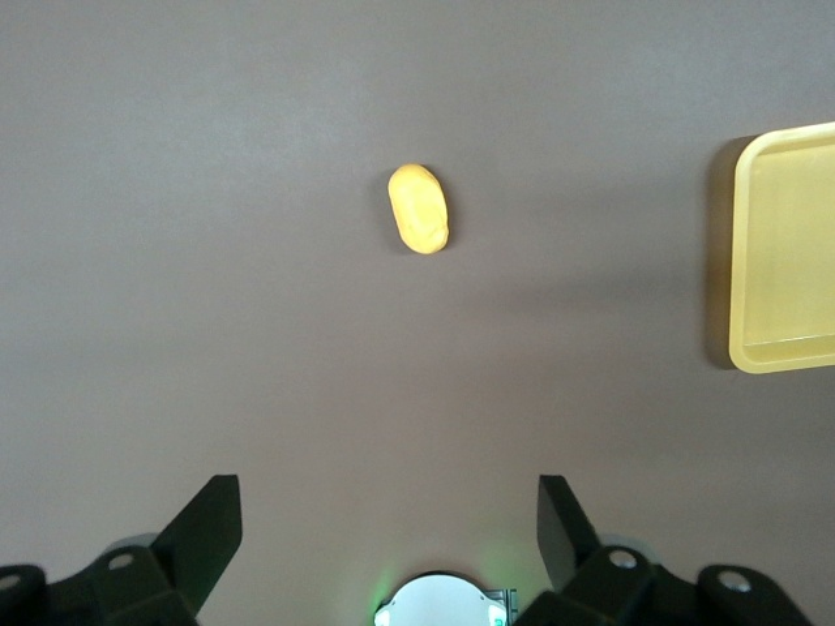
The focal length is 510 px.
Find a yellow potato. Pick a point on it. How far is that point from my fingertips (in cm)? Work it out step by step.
Where the fingertips would meet: at (389, 509), depth ~ 16.4 cm
Yellow potato: at (419, 205), depth ~ 50.6 cm
Ahead = object depth - fingertip depth = 50.6 - 16.4 = 34.2 cm
Right of the fingertips ~ 0.8 cm
Down from the fingertips ~ -17.5 cm
Distance = sqrt(ahead**2 + right**2 + down**2) = sqrt(34.2**2 + 0.8**2 + (-17.5)**2) = 38.4 cm
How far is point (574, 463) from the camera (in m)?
0.629
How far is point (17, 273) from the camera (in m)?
0.587
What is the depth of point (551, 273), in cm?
56.3
